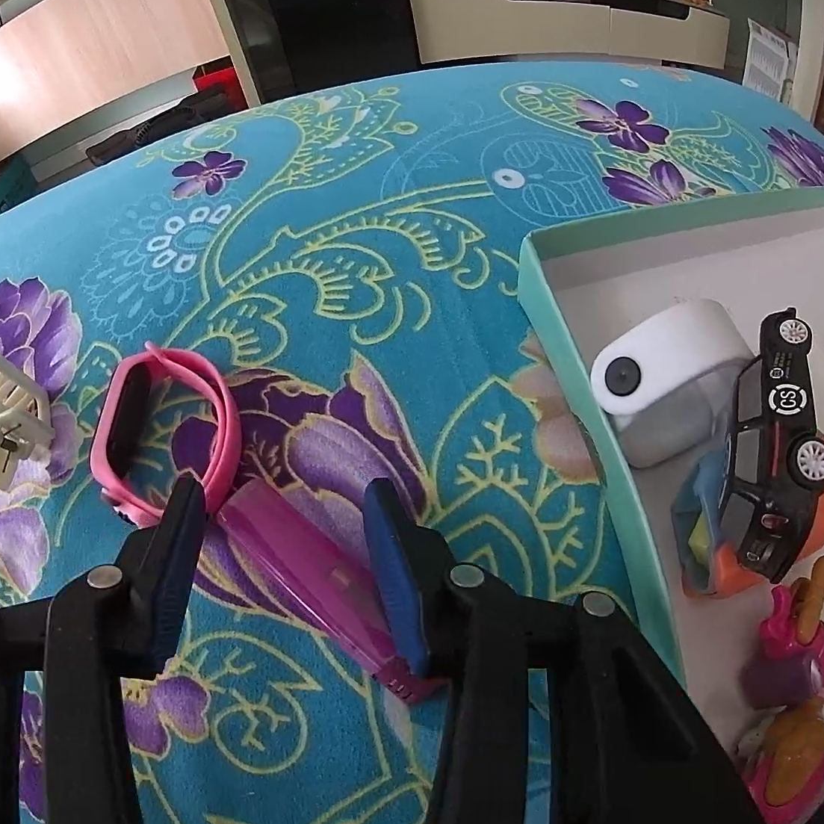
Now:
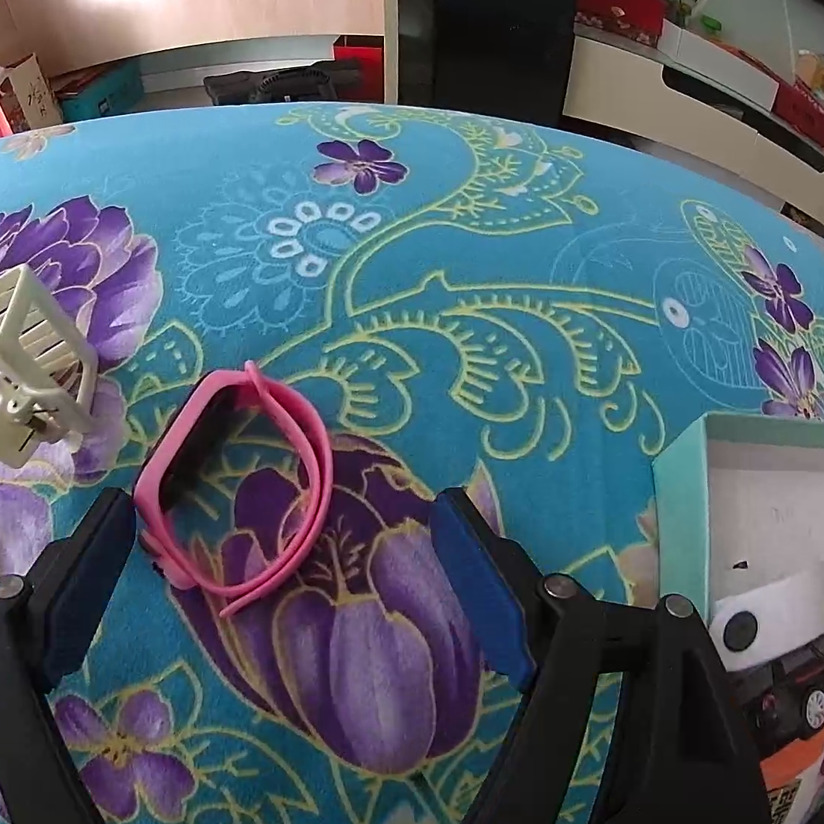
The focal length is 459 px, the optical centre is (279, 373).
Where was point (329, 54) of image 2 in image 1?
[191, 89]
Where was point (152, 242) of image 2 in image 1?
[64, 294]
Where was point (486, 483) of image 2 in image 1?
[365, 366]
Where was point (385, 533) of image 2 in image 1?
[293, 431]
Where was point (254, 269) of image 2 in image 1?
[143, 282]
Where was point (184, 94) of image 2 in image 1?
[72, 170]
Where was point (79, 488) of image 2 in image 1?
[57, 489]
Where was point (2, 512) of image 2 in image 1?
[5, 534]
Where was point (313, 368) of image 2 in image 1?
[204, 335]
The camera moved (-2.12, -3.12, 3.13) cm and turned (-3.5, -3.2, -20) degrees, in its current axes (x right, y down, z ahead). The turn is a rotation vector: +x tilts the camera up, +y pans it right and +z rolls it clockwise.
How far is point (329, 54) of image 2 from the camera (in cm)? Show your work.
Same point in image 1: (191, 89)
Lens distortion: too large to triangulate
Estimated depth ≈ 111.8 cm
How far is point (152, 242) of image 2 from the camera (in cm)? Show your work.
Same point in image 1: (64, 294)
Lens distortion: too large to triangulate
Estimated depth ≈ 18.7 cm
